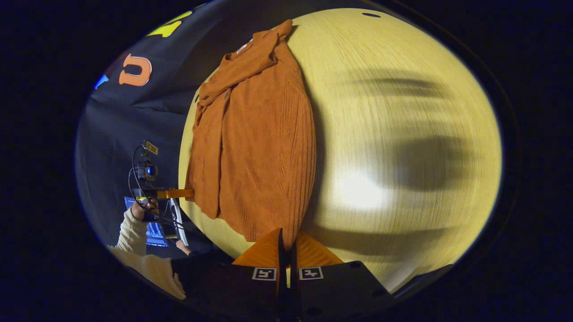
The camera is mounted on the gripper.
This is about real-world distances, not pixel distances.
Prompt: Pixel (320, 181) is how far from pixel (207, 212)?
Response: I get 26.8 cm.

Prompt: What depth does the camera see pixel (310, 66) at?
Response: Around 16.1 cm.

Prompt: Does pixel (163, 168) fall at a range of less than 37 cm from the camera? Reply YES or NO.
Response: NO

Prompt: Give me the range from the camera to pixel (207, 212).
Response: 26.9 cm from the camera.

